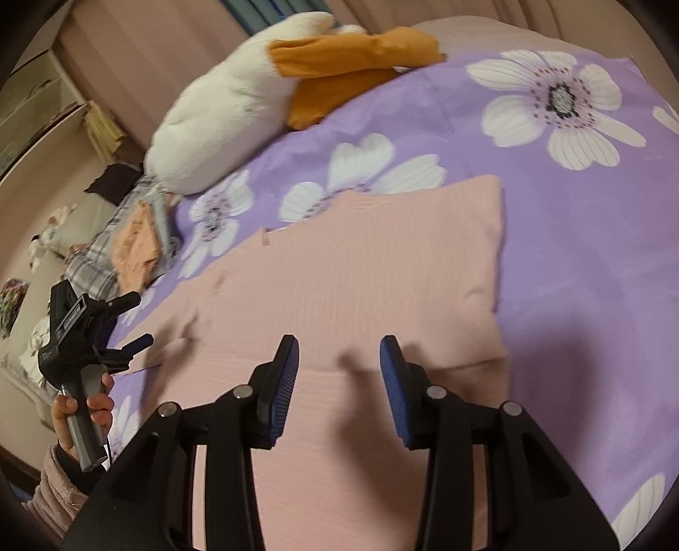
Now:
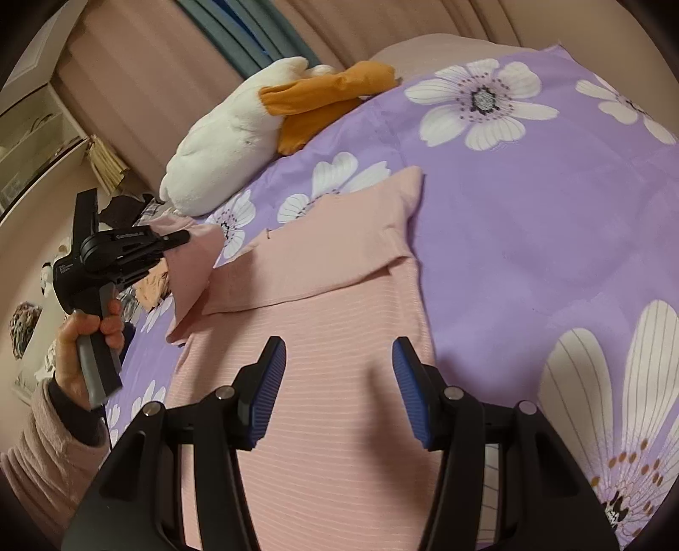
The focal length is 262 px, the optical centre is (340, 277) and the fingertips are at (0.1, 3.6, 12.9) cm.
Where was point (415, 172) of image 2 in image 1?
[494, 187]
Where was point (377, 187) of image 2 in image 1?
[433, 197]
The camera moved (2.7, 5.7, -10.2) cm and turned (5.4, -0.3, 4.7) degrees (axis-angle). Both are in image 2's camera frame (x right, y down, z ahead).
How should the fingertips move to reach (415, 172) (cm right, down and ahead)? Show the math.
Match in image 1: (494, 187)
Lens distortion: too large to triangulate
Depth by eye ≈ 27.0 cm
Right of the camera ≈ 8.4 cm
Down from the camera ≈ -11.9 cm
Offset = (right, down, depth) - fingertips = (8.4, -11.9, 27.0) - (0.1, 3.6, 12.9) = (8.3, -15.5, 14.1) cm
Would closing now pinch that exact spot? no
